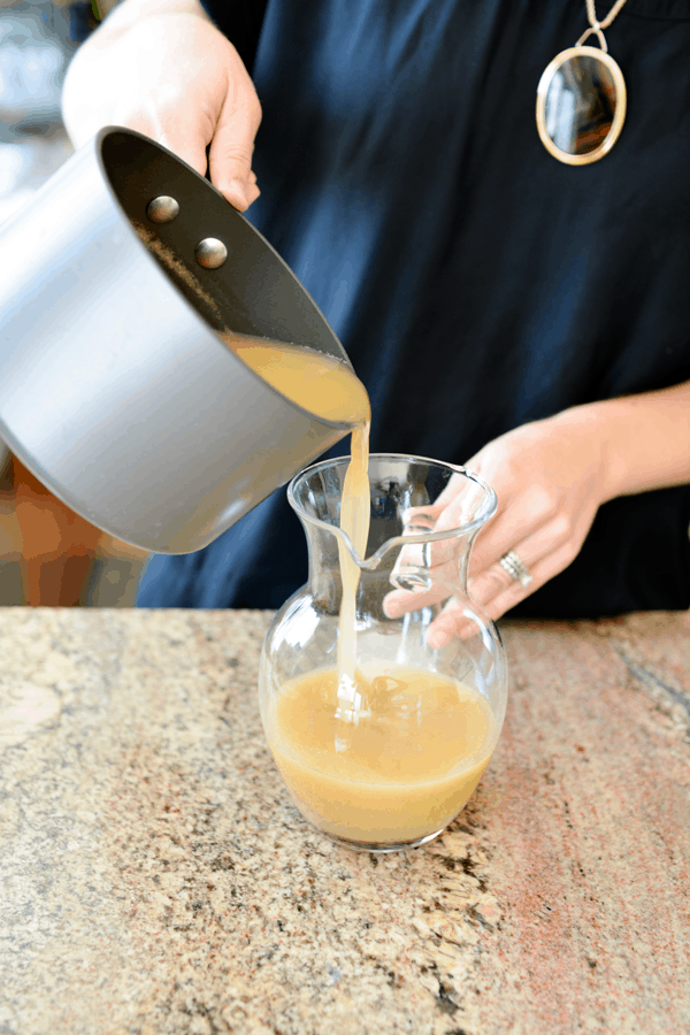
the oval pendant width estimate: 43 mm
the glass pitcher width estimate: 99 mm
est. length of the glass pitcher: 162 mm
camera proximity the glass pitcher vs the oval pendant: the glass pitcher
